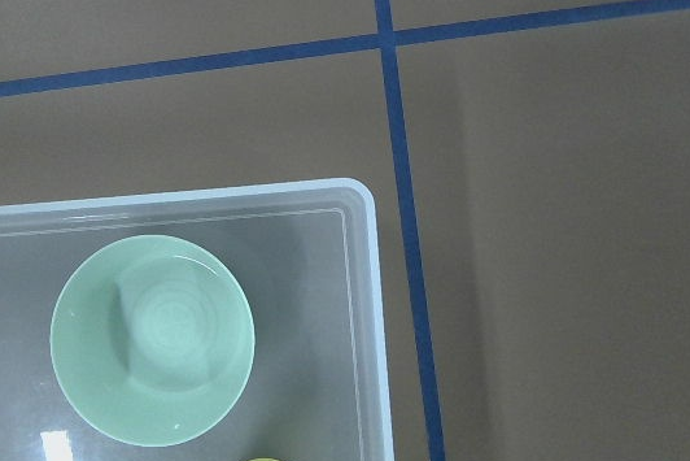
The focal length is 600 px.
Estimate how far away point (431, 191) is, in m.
0.385
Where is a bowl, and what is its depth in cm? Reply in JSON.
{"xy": [152, 338], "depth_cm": 39.0}
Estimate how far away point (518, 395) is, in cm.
37.6
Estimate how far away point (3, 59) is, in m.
0.405
